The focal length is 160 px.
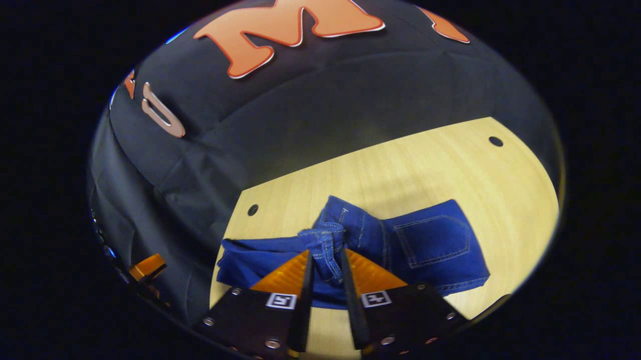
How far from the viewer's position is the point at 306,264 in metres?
0.114

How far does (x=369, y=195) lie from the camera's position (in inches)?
14.81

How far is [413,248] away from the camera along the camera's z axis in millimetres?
218

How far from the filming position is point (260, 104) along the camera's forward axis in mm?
315

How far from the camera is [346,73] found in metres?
0.257

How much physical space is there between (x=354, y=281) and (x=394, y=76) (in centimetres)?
41.5

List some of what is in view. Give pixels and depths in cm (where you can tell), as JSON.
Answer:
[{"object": "jeans", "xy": [360, 250]}, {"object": "wooden table", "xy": [450, 159], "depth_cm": 32.3}, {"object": "back pocket", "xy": [433, 243], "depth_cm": 20.5}]

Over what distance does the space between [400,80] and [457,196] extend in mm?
324

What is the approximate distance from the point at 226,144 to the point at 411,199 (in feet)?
1.741

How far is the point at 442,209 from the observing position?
0.238m

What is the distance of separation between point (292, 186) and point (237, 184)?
25.6 cm

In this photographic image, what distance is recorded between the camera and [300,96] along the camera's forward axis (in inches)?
12.08

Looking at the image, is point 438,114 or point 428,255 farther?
point 438,114

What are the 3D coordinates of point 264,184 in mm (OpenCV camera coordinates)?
(-235, 0, 629)

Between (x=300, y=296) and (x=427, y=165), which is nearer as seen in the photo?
(x=300, y=296)

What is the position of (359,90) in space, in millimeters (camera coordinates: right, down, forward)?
(86, -242, 297)

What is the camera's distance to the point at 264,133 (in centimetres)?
39.5

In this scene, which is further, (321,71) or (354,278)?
(321,71)
